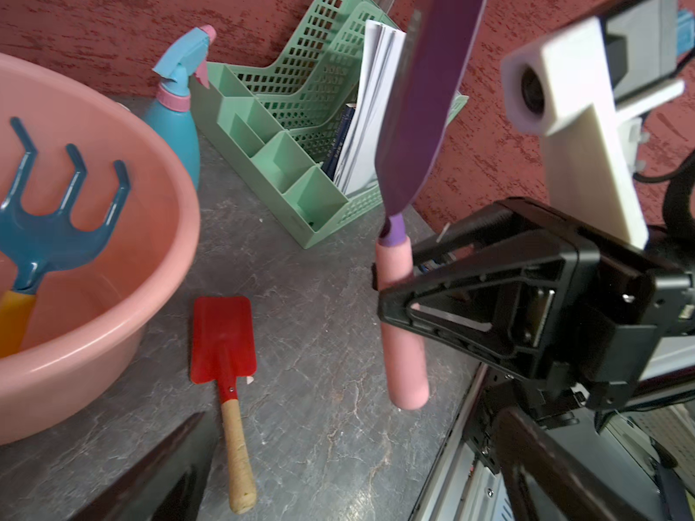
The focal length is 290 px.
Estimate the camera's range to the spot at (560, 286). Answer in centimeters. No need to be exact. Its depth is about 12 centimeters.
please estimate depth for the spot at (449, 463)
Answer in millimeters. Somewhere near 411 millimeters.
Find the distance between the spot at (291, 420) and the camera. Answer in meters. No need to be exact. I'd estimate 0.34 meters.
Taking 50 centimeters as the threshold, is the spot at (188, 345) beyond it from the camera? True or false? false
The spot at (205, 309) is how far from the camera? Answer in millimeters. That's 348 millimeters.
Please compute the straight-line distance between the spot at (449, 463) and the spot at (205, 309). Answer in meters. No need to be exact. ~0.38 meters
